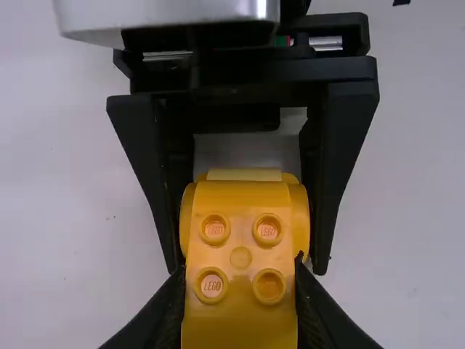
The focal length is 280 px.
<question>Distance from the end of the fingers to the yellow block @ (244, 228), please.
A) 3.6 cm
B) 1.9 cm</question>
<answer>B</answer>
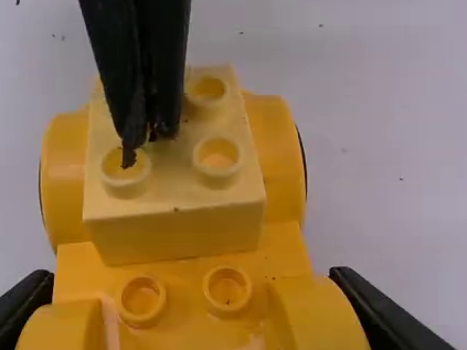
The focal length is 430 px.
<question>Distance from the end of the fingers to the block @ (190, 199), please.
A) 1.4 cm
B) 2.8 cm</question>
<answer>B</answer>
